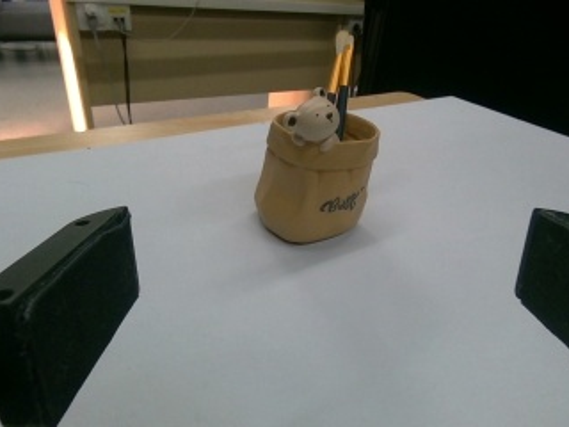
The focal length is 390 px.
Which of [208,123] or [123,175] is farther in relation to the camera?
[208,123]

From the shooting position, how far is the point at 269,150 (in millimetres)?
269

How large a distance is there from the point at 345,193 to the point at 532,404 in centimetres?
15.6

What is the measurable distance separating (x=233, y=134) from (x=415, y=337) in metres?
0.30

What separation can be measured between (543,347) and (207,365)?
0.620 ft

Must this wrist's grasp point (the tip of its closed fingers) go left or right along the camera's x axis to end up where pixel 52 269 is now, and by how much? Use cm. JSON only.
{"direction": "left", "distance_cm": 4.9}

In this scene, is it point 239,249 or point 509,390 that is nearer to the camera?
point 509,390

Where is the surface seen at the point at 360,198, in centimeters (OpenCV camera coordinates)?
(5.5, -1.1, 28.1)

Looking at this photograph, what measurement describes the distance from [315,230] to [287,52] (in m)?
1.66

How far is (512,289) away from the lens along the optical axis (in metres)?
0.26

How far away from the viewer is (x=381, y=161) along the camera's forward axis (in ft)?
1.37

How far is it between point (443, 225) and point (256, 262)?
0.543 ft

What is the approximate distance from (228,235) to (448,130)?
38.2 centimetres

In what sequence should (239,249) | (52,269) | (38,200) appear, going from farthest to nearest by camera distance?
(38,200), (239,249), (52,269)

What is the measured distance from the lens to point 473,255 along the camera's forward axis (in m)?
0.29

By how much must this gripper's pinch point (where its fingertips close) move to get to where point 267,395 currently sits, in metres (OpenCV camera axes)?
(-0.018, 0.078, 0.066)

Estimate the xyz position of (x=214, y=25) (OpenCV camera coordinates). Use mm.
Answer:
(-277, -741, 1519)

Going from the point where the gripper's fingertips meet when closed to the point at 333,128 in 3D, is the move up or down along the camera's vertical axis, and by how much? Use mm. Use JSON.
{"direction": "up", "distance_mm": 58}

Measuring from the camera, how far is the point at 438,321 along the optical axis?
230 mm

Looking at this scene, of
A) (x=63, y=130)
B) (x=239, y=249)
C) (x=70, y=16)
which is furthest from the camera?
(x=63, y=130)

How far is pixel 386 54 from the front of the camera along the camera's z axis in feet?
5.02

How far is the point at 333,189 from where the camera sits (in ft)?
0.85

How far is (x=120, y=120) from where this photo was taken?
1.55 meters

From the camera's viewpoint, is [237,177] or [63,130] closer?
[237,177]

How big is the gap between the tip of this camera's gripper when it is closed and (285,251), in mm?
158

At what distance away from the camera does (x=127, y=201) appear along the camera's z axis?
303mm

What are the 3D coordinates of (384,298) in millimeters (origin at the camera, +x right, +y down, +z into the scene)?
(63, 53, 242)
